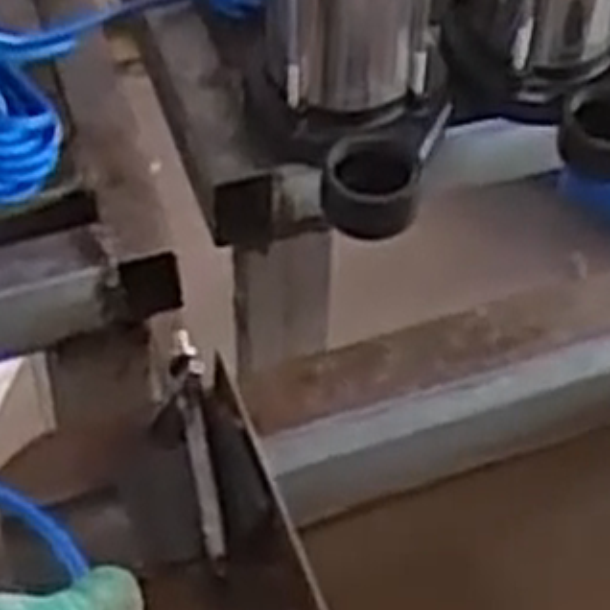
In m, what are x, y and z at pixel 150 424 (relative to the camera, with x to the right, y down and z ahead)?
(-0.077, 0.059, 0.764)

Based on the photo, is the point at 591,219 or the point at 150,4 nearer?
the point at 150,4

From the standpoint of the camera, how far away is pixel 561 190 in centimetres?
185.5

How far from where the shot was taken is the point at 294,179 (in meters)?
0.899

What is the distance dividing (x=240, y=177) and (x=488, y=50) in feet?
0.693

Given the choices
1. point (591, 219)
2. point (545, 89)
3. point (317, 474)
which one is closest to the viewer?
point (317, 474)

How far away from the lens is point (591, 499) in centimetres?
98.4

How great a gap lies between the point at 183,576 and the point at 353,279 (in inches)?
48.57

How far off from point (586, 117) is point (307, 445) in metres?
0.261

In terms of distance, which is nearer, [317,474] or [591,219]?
[317,474]

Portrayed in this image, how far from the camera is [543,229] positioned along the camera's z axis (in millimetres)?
1904

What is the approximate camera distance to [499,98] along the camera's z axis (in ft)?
2.968

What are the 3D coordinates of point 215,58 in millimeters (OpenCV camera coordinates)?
(-57, -157, 951)

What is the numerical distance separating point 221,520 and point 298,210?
25.5 centimetres

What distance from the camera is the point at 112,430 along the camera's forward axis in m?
0.769

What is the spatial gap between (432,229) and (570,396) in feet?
3.513

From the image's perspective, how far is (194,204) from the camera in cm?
89.8

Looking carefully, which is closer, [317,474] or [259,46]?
[317,474]

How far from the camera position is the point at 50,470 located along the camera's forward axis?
2.472 feet

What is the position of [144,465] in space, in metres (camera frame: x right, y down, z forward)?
(-0.079, 0.078, 0.758)

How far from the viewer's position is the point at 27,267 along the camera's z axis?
0.842 metres

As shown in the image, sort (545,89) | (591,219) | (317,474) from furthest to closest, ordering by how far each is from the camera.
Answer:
1. (591,219)
2. (545,89)
3. (317,474)

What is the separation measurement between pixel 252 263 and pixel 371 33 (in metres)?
0.172
